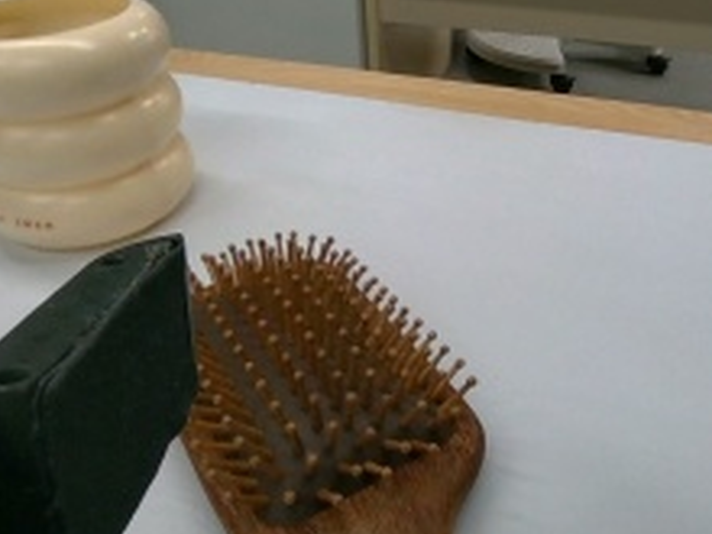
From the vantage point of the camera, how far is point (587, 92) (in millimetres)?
1918

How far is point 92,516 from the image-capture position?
0.244 feet

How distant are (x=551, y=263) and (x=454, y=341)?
0.218 ft

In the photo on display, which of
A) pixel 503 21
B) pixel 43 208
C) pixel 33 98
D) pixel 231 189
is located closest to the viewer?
pixel 33 98

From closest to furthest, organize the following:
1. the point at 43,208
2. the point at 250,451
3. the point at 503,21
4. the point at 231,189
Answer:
the point at 250,451, the point at 43,208, the point at 231,189, the point at 503,21

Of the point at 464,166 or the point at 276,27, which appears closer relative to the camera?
the point at 464,166

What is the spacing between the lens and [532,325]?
0.275 metres

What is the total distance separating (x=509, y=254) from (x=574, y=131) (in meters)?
0.137

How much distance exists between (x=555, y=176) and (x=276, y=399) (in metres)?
0.216

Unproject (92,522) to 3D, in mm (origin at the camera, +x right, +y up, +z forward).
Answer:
(-26, -26, 74)

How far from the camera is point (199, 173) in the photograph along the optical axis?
0.395 m

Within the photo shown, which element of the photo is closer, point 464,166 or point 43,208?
point 43,208

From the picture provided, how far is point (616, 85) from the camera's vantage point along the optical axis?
6.342ft

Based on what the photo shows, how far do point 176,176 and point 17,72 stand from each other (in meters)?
0.085

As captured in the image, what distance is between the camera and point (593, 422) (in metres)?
0.234

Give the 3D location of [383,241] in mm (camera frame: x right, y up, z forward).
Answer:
(14, 12, 329)

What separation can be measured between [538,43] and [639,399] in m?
1.886

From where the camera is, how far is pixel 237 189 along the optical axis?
376mm

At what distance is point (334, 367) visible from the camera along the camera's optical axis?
0.724 ft

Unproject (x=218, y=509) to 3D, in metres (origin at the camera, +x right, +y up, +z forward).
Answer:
(-0.037, -0.067, 0.202)

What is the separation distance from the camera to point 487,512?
21.0cm

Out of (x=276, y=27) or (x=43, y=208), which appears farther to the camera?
(x=276, y=27)

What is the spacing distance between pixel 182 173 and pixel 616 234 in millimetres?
211
